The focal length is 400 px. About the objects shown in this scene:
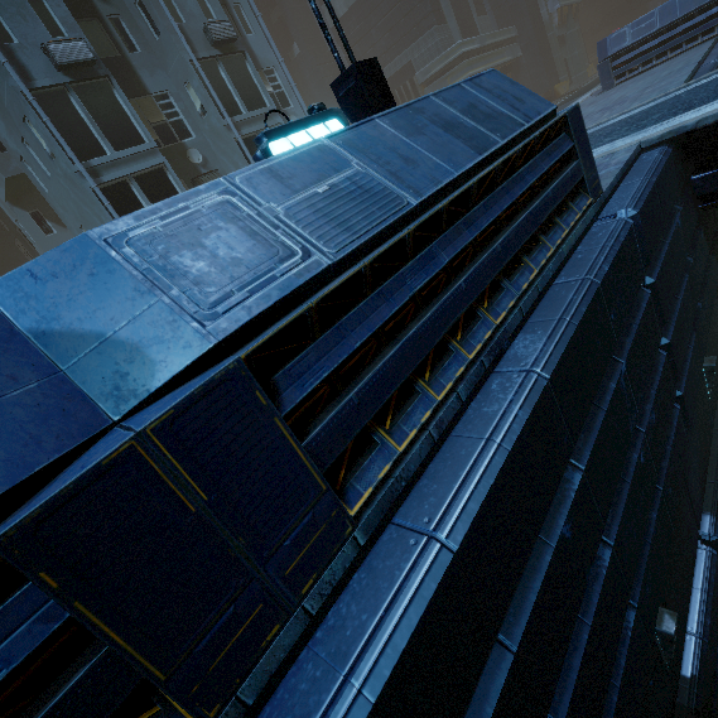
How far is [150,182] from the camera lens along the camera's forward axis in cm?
1461

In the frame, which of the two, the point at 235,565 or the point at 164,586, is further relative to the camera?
the point at 235,565

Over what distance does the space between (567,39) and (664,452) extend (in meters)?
44.5

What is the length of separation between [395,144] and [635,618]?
494 centimetres

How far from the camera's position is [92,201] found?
1340 cm

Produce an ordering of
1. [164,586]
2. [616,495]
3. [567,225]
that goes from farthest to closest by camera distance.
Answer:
[567,225] > [616,495] > [164,586]

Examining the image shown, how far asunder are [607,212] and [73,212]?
17.4m

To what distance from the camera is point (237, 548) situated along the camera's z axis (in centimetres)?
182

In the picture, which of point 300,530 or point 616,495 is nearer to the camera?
point 300,530

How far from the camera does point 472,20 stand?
99.9 ft

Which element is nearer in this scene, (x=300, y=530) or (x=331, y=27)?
(x=300, y=530)

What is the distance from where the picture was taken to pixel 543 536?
9.57 ft

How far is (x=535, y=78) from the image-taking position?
33768 mm

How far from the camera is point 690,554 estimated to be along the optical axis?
6394 mm

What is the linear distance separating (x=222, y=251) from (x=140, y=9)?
65.4ft

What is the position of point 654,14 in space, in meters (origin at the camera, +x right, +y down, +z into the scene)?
(12.09, -14.10, 15.97)

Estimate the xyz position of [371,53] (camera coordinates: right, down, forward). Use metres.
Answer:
(1.05, -24.61, 32.04)

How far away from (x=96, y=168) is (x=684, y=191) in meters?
16.2

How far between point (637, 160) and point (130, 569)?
829cm

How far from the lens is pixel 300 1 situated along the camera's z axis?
31.9 meters

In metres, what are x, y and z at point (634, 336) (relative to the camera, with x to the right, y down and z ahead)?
(3.06, -0.26, 4.41)

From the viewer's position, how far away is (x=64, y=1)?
14328mm

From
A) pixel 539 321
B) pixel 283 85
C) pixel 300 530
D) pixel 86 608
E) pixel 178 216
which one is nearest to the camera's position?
pixel 86 608
